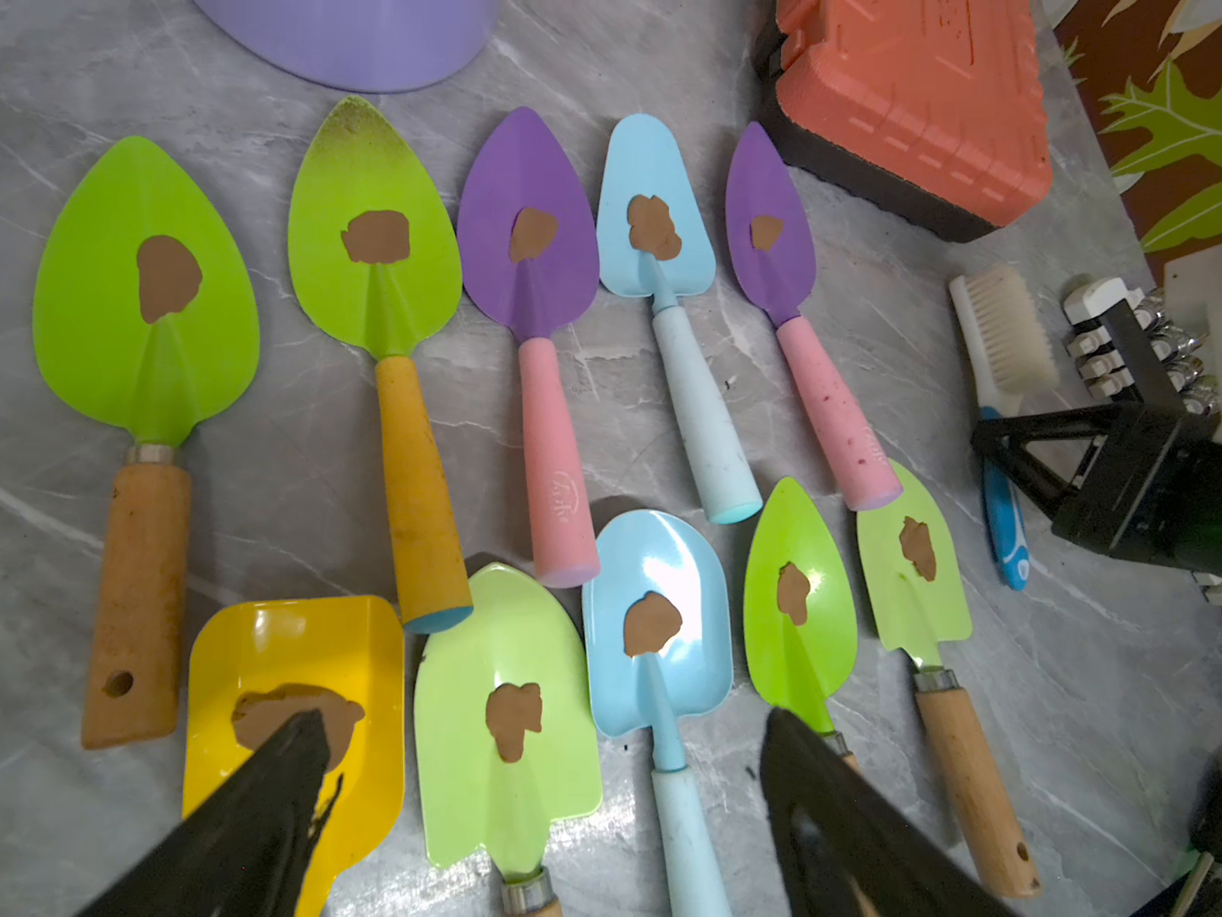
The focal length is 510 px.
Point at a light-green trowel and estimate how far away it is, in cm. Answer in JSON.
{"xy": [509, 793], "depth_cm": 19.8}
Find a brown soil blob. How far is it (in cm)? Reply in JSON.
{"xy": [511, 720], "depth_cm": 20.7}
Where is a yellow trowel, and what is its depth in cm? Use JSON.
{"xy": [292, 659], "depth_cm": 17.8}
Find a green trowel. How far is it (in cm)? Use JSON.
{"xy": [797, 603], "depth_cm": 25.7}
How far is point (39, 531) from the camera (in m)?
0.176
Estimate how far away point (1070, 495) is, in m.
0.266
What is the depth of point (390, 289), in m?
0.228
